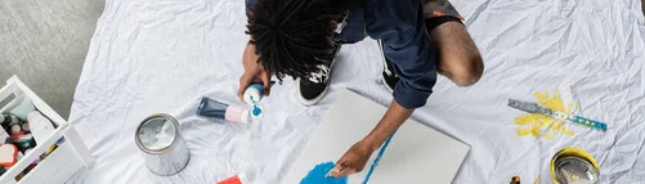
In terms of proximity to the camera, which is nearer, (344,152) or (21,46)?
(344,152)

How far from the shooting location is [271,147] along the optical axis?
1.53 meters

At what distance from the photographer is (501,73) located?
1624mm

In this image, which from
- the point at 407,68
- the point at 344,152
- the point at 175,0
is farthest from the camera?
the point at 175,0

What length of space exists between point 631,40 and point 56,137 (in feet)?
4.97

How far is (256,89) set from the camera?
138 centimetres

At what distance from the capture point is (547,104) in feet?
5.16

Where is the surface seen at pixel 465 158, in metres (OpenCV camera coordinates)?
(0.36, 0.17, 1.50)

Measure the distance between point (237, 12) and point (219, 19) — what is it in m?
0.06

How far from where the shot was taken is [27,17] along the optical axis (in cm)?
183

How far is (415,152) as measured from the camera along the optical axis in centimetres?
148

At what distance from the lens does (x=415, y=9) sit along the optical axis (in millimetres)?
1125

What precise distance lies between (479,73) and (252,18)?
62 centimetres

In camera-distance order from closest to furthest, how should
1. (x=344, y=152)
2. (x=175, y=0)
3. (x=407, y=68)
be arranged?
(x=407, y=68)
(x=344, y=152)
(x=175, y=0)

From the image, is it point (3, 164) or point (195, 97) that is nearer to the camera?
point (3, 164)

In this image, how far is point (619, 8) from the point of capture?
1.72 m

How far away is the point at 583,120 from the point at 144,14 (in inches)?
49.2

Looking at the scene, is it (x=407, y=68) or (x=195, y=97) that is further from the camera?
(x=195, y=97)

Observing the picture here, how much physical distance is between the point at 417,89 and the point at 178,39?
2.59 feet

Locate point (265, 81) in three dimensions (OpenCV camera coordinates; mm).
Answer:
(-130, -24, 1361)

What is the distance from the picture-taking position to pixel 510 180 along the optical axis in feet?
4.82

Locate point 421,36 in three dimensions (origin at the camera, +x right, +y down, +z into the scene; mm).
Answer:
(194, -108, 1166)

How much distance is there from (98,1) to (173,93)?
0.47 m
